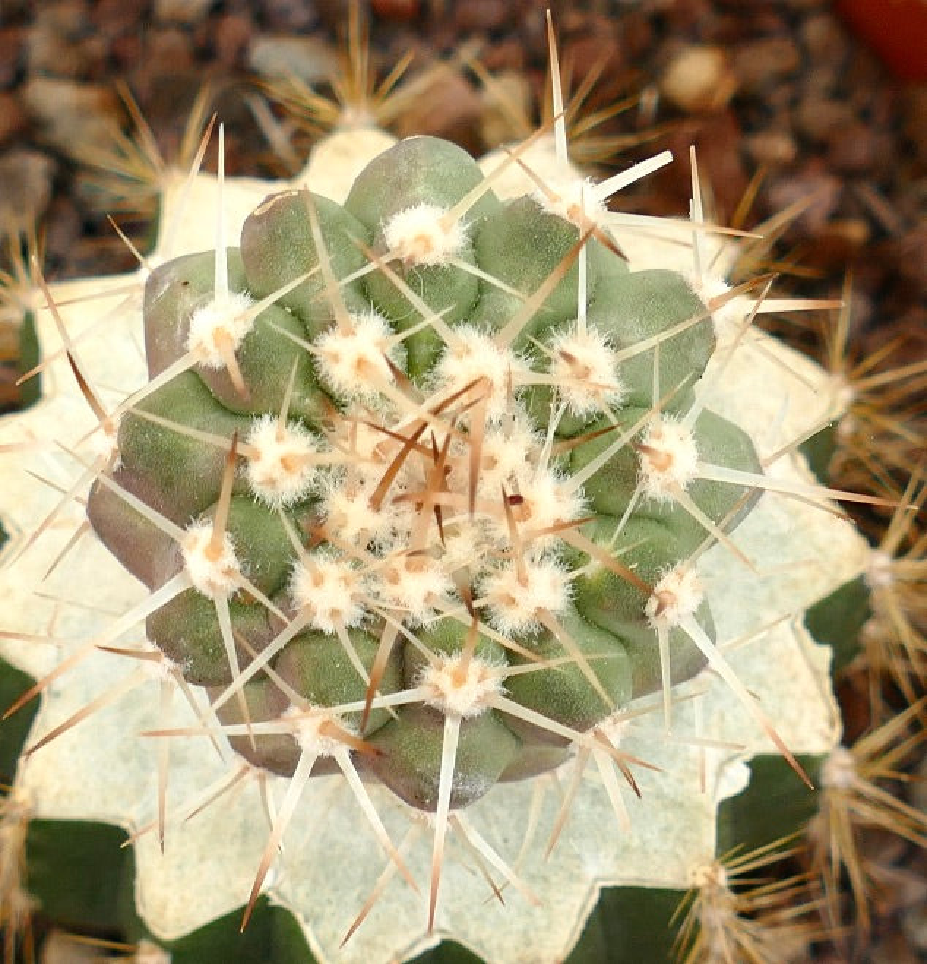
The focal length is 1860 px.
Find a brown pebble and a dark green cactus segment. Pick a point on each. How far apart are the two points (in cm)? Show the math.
Brown pebble: pixel (72, 113), depth ≈ 22.9 cm
Dark green cactus segment: pixel (424, 278), depth ≈ 14.0 cm
Gap in the image plane ≈ 5.4 cm
Depth gap = 22.9 - 14.0 = 8.9 cm
Straight-line distance = √(gap in the image plane² + depth gap²) = √(5.4² + 8.9²) = 10.4 cm
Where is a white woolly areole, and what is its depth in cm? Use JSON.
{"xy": [281, 461], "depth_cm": 13.3}
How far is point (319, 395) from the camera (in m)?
0.14
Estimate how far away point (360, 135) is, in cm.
19.1
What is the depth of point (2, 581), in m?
0.17
